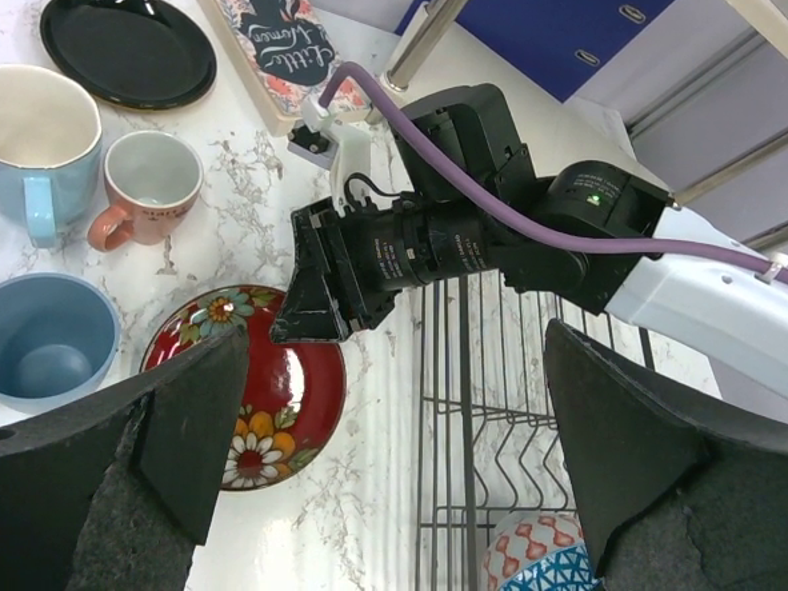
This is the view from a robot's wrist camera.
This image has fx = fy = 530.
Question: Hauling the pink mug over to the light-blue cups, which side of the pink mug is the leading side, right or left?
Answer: left

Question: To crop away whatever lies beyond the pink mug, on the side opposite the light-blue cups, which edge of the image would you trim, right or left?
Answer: right

